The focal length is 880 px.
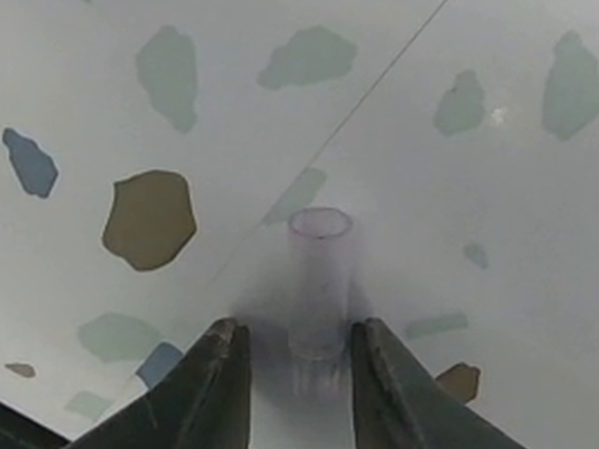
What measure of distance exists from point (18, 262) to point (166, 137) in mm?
35

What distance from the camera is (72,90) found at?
5.22 inches

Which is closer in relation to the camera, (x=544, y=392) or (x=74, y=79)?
(x=74, y=79)

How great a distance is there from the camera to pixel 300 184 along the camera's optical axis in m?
0.14

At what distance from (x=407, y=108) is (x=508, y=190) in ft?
0.07

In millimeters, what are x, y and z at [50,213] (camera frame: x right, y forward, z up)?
(-40, 143, 2)

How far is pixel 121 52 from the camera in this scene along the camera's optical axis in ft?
0.42

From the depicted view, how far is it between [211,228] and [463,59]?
0.05m

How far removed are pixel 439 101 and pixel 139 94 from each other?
45mm

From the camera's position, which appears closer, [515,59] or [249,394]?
[515,59]

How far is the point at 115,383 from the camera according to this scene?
0.521ft

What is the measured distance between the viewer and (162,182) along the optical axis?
13.9cm

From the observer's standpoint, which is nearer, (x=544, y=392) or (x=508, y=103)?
(x=508, y=103)

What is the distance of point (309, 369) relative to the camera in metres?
0.16

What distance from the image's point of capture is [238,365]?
0.14 m

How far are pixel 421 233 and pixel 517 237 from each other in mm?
15

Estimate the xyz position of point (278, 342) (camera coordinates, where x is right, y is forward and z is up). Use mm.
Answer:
(-4, 153, -21)

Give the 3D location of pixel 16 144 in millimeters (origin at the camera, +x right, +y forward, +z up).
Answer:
(-44, 137, 12)

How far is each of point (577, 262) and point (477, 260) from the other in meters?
0.02

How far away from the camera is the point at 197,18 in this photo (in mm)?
126

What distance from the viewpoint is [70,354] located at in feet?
0.51
